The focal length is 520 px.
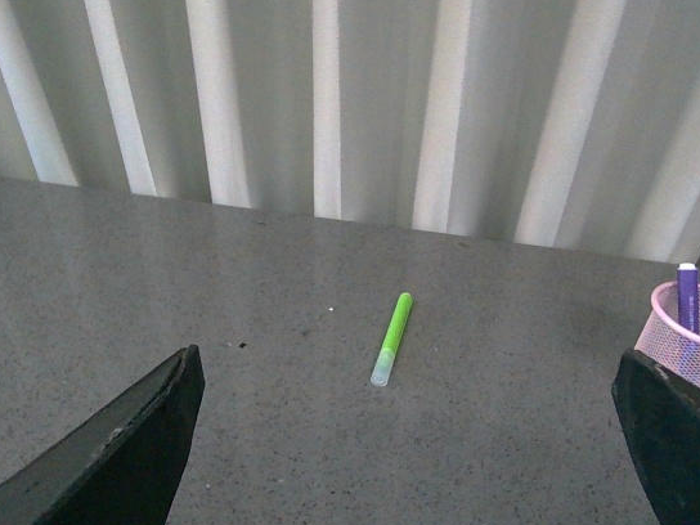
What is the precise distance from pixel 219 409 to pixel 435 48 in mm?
458

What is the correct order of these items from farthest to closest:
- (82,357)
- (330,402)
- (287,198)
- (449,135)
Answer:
(287,198)
(449,135)
(82,357)
(330,402)

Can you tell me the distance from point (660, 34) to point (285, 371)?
544 mm

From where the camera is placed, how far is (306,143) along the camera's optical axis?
69.8 cm

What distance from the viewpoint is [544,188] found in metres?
0.656

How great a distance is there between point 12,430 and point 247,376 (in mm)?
187

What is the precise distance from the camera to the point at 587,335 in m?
0.532

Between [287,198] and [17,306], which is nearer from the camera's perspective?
[17,306]

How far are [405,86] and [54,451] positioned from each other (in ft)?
2.056

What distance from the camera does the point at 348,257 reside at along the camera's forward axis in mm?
644

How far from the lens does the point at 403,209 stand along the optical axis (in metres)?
0.734

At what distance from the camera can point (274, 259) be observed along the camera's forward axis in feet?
2.093

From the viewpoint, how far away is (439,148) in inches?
25.52

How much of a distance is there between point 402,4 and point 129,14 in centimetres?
33.3

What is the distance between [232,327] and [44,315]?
0.640 feet

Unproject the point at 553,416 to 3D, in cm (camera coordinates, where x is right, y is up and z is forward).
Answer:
(17.5, -13.2, 43.6)

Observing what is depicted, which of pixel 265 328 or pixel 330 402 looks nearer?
pixel 330 402

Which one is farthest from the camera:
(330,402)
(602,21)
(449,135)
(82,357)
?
(449,135)

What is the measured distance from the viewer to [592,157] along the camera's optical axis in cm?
62.4

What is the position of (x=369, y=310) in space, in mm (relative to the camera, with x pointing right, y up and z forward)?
(22, -52, 553)

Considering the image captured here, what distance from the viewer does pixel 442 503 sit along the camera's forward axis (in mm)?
364

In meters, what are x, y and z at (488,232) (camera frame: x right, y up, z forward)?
(0.196, 0.043, 0.724)

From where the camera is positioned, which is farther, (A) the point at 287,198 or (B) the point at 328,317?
(A) the point at 287,198
